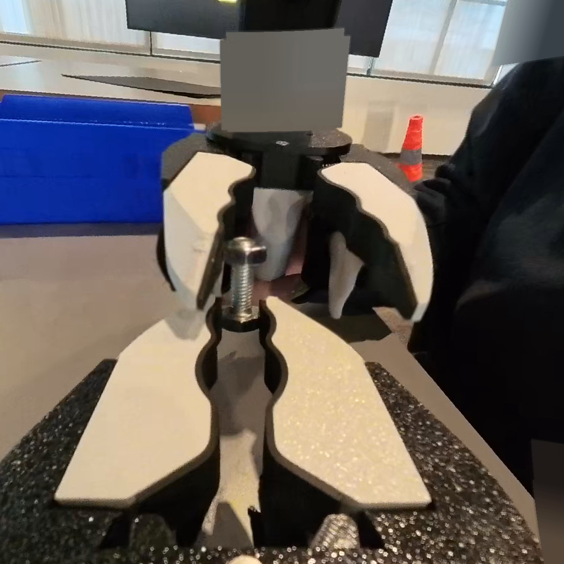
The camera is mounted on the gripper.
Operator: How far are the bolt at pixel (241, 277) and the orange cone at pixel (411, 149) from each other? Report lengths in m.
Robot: ~1.678 m
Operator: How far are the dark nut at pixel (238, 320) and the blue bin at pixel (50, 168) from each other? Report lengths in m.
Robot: ~0.347 m
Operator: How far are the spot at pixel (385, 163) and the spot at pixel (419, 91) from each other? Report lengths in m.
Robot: ~4.612 m
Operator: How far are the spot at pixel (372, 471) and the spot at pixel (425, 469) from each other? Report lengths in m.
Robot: ~0.010 m
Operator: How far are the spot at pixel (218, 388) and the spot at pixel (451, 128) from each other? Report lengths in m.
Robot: ~4.891 m
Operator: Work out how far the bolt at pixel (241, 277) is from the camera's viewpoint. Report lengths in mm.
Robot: ~117 mm
